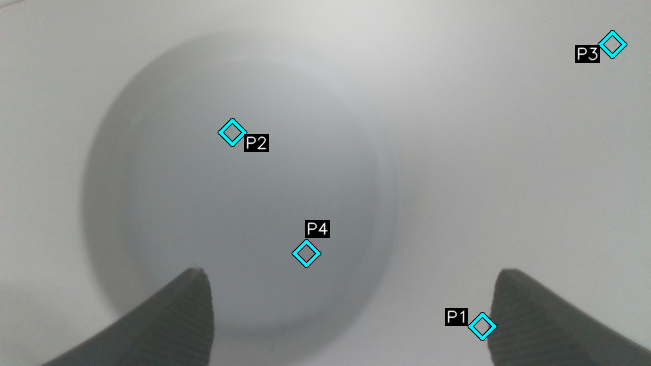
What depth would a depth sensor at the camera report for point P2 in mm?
Around 278 millimeters.
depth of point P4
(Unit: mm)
Around 261 millimeters.
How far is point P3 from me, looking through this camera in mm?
Around 242 millimeters.
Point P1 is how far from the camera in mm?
Around 242 millimeters.
